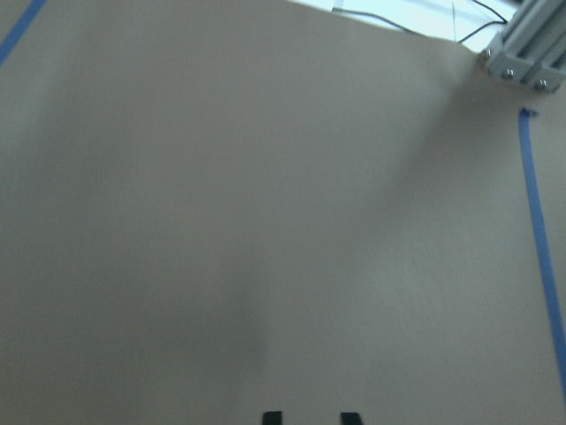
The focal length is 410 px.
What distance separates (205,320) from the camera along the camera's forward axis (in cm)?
22.5

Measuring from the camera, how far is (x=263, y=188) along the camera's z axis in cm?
27.3

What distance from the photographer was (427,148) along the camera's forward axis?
316 mm

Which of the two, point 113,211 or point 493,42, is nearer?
point 113,211

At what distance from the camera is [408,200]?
291 mm

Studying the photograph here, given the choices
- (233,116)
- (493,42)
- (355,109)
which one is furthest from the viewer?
(493,42)

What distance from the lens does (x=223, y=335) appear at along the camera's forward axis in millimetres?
223

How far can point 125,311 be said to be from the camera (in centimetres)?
22.1

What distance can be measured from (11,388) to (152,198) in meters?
0.12

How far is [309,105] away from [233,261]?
14.1 centimetres

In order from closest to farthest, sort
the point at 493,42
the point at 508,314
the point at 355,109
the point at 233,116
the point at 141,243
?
the point at 141,243 → the point at 508,314 → the point at 233,116 → the point at 355,109 → the point at 493,42

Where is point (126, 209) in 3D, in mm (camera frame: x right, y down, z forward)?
(-95, -3, 248)

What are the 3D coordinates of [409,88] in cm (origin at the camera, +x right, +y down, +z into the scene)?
(10.5, -10.5, 34.4)

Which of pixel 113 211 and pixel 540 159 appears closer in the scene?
pixel 113 211

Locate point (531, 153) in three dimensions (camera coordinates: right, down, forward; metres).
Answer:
(0.203, -0.050, 0.336)

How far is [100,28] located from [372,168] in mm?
230

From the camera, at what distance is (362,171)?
295 millimetres

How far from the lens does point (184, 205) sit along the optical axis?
0.26m

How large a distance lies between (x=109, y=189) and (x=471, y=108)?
0.955 feet

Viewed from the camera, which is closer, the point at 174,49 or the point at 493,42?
the point at 174,49

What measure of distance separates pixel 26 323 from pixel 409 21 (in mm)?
569

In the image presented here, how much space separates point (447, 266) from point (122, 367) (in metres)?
0.20

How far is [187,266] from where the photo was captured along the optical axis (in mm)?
238
